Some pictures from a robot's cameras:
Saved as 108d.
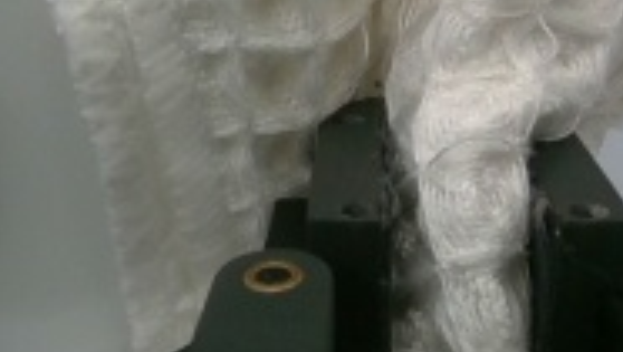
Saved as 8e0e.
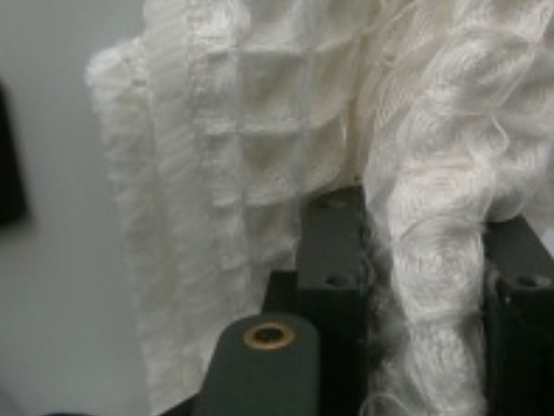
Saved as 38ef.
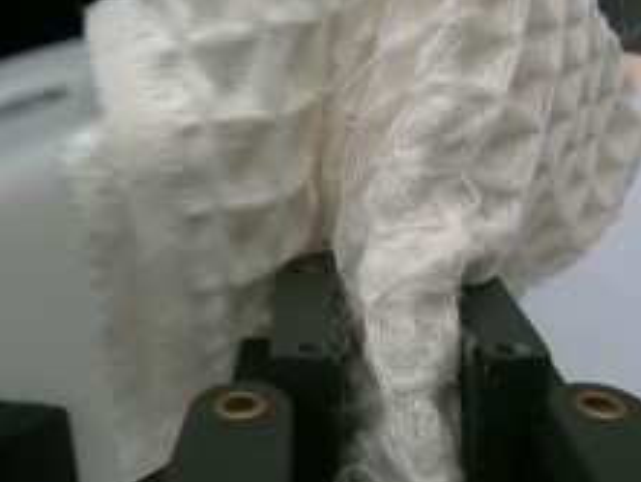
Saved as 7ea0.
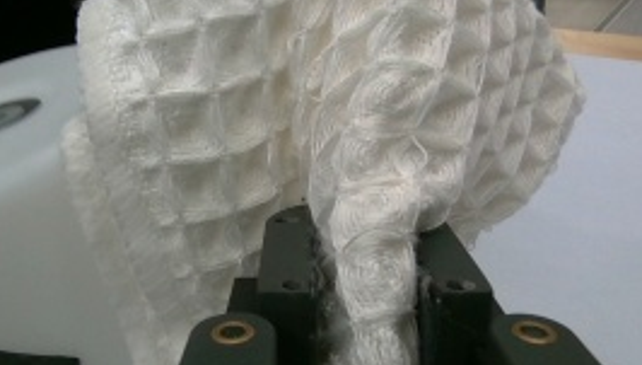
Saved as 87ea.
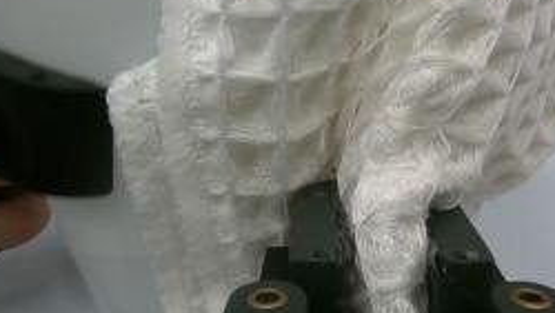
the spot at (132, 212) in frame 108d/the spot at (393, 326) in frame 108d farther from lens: the spot at (132, 212) in frame 108d
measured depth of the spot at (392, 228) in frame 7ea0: 8.4 centimetres
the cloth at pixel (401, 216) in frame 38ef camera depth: 8.8 centimetres
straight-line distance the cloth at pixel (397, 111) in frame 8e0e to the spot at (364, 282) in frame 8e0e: 2.6 centimetres
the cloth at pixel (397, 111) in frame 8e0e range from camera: 8.9 centimetres
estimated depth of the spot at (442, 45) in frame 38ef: 8.8 centimetres
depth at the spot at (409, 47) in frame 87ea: 8.7 centimetres
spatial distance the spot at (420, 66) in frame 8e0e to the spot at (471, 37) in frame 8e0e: 0.8 centimetres
